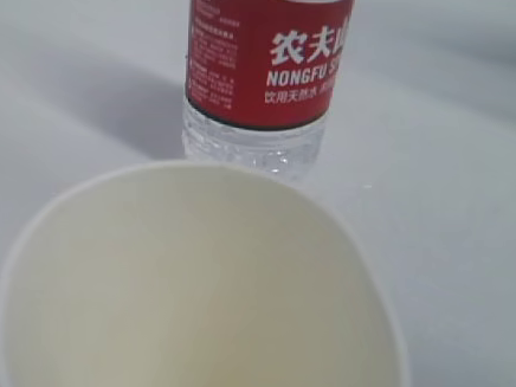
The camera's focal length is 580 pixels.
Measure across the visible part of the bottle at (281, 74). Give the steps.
True size ≈ 6.0 cm
Edges: (187, 69), (334, 78)
Size in the image = √((334 - 187)² + (78 - 69)²) = 147 px
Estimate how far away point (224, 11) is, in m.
0.22
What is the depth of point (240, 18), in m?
0.21
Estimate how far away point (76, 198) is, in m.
0.11
